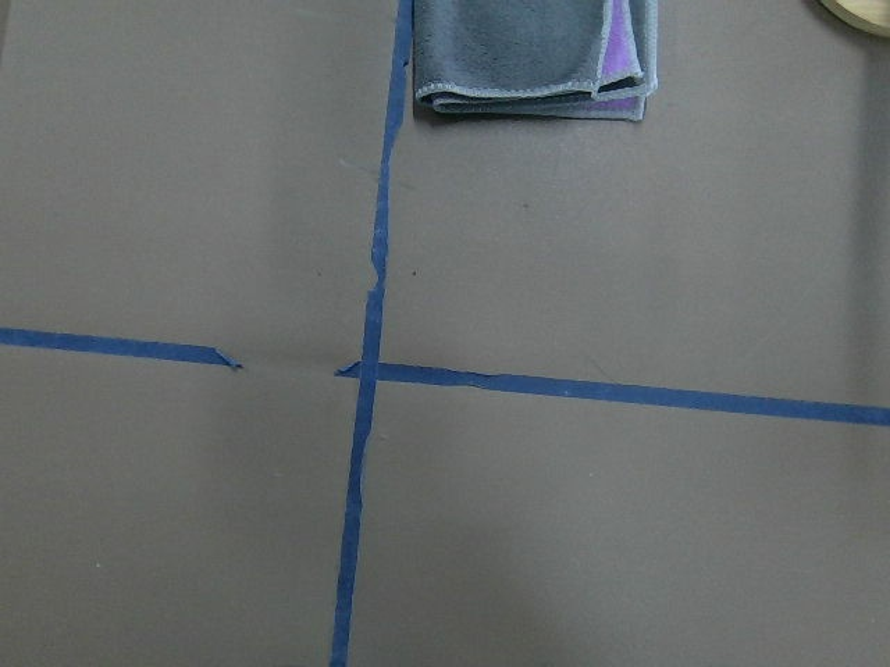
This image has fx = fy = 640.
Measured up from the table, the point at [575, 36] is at 17 millimetres.
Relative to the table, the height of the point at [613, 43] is 17 millimetres.
